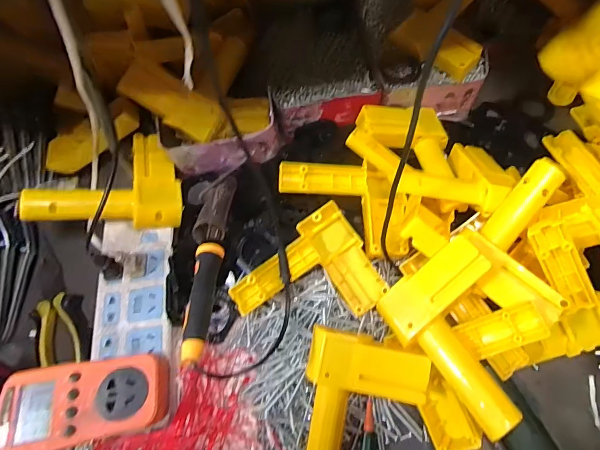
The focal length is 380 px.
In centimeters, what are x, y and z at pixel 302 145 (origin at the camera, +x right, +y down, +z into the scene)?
(0.6, -9.9, 46.2)

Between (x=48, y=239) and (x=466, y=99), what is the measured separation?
1.803 feet

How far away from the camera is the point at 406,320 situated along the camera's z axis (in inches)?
13.86

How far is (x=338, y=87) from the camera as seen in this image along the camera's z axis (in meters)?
0.479

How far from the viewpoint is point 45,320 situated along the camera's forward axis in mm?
462

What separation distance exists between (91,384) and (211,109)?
0.302 m

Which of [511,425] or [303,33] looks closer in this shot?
[511,425]

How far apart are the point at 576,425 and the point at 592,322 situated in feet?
0.353

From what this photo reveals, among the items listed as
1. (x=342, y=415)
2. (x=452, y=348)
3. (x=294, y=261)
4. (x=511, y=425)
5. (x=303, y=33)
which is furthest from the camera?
(x=303, y=33)

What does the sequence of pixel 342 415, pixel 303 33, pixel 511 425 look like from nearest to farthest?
pixel 511 425, pixel 342 415, pixel 303 33

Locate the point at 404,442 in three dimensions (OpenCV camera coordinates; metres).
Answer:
(0.108, 0.217, 0.392)

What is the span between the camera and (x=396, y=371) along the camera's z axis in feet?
1.164

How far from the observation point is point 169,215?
459mm

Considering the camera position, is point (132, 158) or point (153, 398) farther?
point (132, 158)

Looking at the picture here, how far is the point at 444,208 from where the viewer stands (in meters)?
0.405

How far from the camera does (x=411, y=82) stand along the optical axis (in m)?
0.447

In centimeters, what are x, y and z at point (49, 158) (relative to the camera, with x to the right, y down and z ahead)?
(-30.7, -8.6, 51.4)

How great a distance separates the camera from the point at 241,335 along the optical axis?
431 mm

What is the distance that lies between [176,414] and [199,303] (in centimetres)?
13.3

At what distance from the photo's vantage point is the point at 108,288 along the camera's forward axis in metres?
0.444

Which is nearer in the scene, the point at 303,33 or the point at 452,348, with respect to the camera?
the point at 452,348

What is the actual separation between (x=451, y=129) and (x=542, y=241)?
22.2cm

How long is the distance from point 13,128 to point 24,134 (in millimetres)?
14
